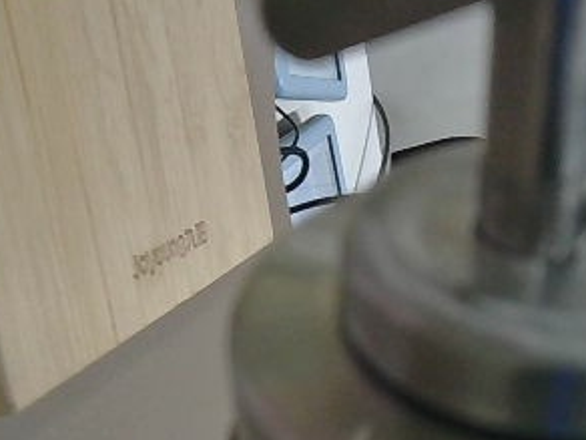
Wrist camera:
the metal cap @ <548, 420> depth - 16cm
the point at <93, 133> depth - 34cm
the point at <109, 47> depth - 36cm
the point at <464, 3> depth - 15cm
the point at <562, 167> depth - 17cm
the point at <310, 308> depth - 19cm
